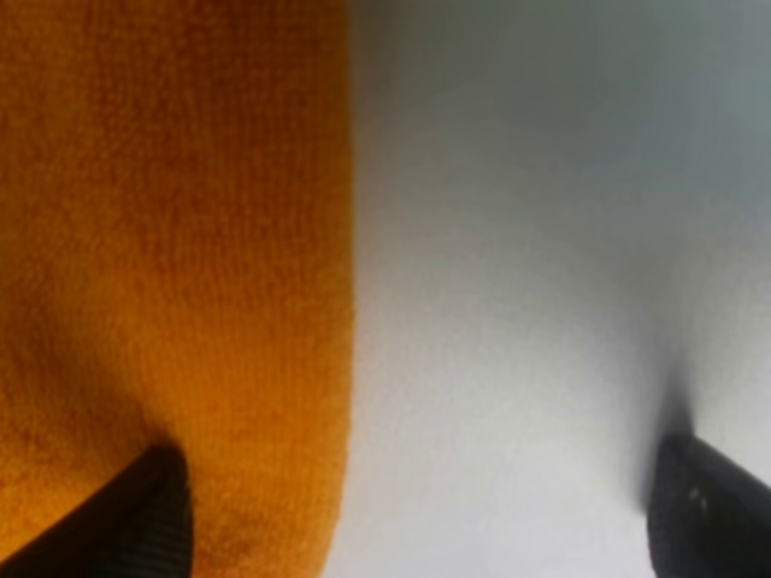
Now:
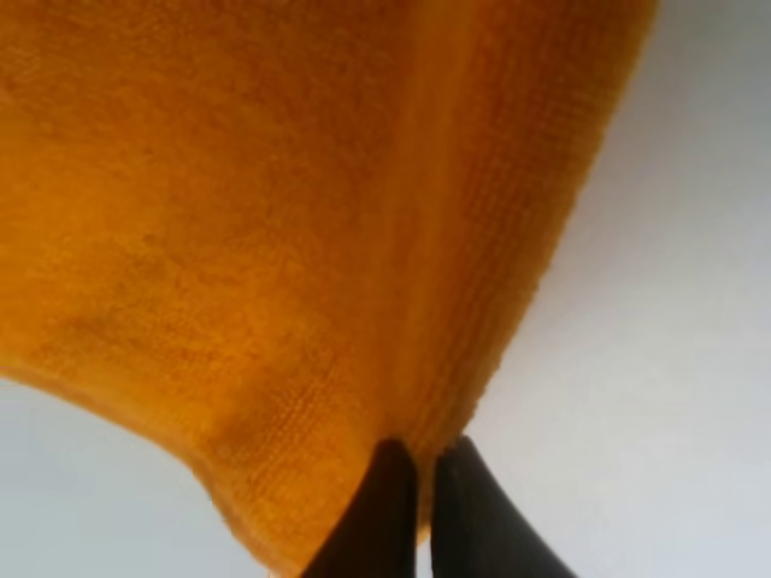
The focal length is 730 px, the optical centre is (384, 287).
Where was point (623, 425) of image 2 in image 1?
[544, 423]
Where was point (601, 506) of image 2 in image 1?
[546, 514]
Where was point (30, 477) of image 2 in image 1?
out of view
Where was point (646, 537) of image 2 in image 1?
[604, 538]
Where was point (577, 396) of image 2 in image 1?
[486, 401]
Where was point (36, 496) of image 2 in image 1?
out of view
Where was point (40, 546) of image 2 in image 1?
out of view
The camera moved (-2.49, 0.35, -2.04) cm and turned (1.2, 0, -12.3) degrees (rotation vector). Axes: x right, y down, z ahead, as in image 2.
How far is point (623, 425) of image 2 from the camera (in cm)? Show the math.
In image 1: (544, 423)
Lens distortion: small
Without the rotation = (544, 423) rotated by (-1.2, 0, 12.3) degrees = (510, 470)
Parallax in x = 510 − 623 = -113 px
Pixels from centre = 510 − 384 = 126 px
Depth = (focal length × move right − pixels from centre × move ahead) ÷ parallax = (730 × (-2.49) − 126 × (-2.04)) ÷ (-113) = (-1817.7 − (-257.04)) ÷ (-113) = -1560.66 ÷ (-113) = 13.8 cm
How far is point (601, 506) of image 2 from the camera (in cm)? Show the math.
In image 1: (546, 514)
Lens distortion: small
Without the rotation = (546, 514) rotated by (-1.2, 0, 12.3) degrees = (493, 560)
Parallax in x = 493 − 601 = -108 px
Pixels from centre = 493 − 384 = 109 px
Depth = (focal length × move right − pixels from centre × move ahead) ÷ parallax = (730 × (-2.49) − 109 × (-2.04)) ÷ (-108) = (-1817.7 − (-222.36)) ÷ (-108) = -1595.34 ÷ (-108) = 14.8 cm
